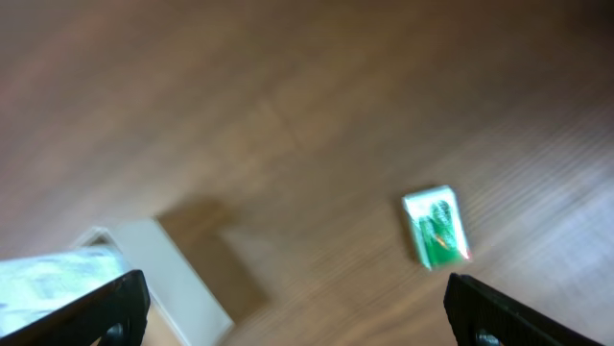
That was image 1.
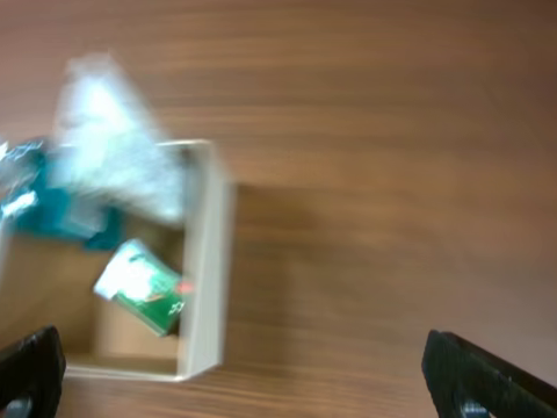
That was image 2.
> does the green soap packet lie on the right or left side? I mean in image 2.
Left.
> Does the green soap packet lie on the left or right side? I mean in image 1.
Right.
